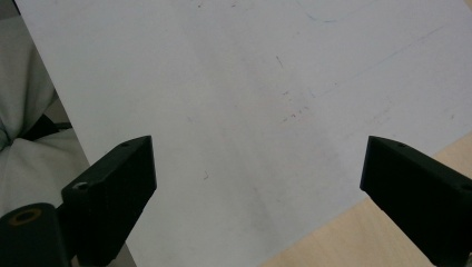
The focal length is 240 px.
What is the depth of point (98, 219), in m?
0.064
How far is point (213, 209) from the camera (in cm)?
25.0
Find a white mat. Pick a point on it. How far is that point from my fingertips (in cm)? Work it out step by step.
Where the fingertips would meet: at (254, 147), depth ≈ 11.2 cm
White mat: at (251, 83), depth ≈ 27.9 cm
Ahead = object depth - fingertip depth = 27.9 - 11.2 = 16.7 cm
Right of the fingertips ≈ 0.9 cm
Down from the fingertips ≈ -6.3 cm
Total distance = √(ahead² + right² + down²) = √(16.7² + 0.9² + (-6.3)²) = 17.9 cm
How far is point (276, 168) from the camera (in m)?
0.263
